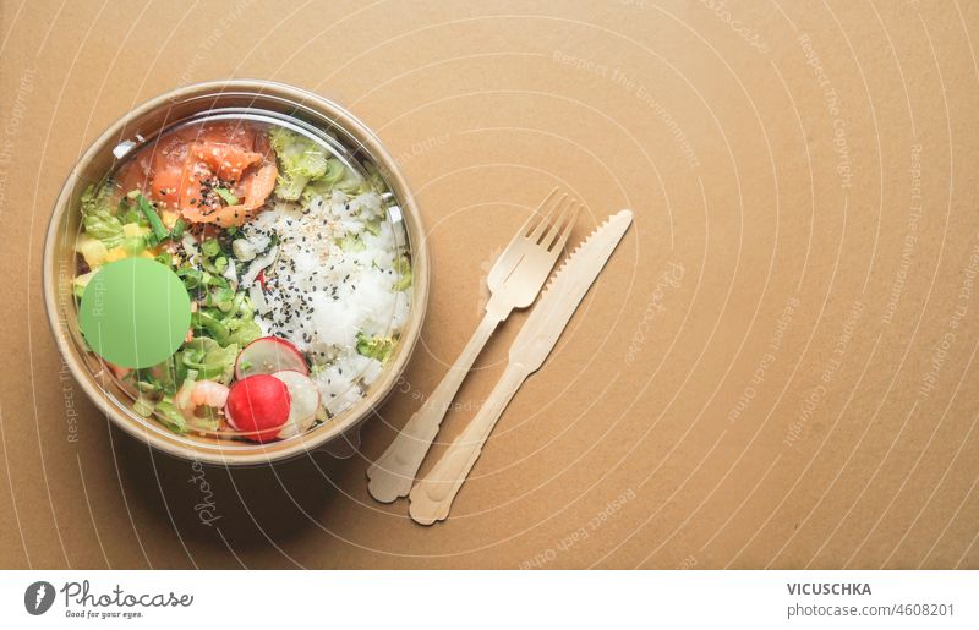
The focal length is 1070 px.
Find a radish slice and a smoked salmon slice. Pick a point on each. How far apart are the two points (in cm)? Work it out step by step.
Radish slice: pixel (268, 357), depth: about 44.4 cm
Smoked salmon slice: pixel (207, 173), depth: about 44.8 cm
Gap across the image: about 8.2 cm
Depth gap = 44.8 - 44.4 = 0.4 cm
Straight-line distance = sqrt(gap across the image^2 + depth gap^2) = sqrt(8.2^2 + 0.4^2) = 8.2 cm
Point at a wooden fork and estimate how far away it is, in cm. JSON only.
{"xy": [504, 299], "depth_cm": 48.1}
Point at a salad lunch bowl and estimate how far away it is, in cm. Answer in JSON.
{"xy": [241, 272], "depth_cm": 45.1}
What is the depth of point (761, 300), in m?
0.499
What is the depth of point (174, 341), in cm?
43.0
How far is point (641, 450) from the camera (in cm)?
49.4
